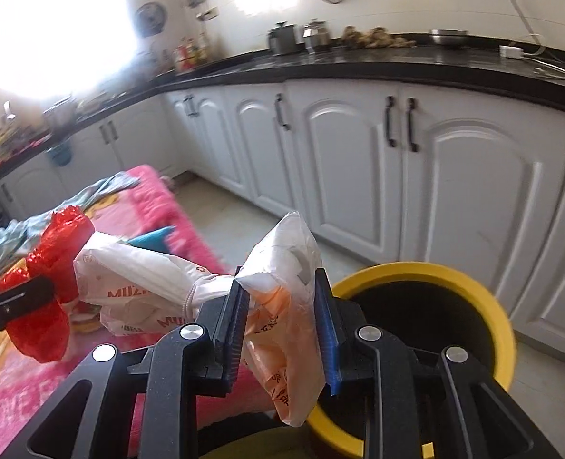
Input: camera to the surface at [358, 359] distance pls
Output: 7.5 centimeters
Input: camera to the surface at [442, 208] distance pls
Output: 63.7 centimeters
Input: camera to the surface at [202, 120] distance pls
Output: 140.6 centimeters
Input: camera to the surface at [379, 275] distance pls
Output: 39.4 centimeters
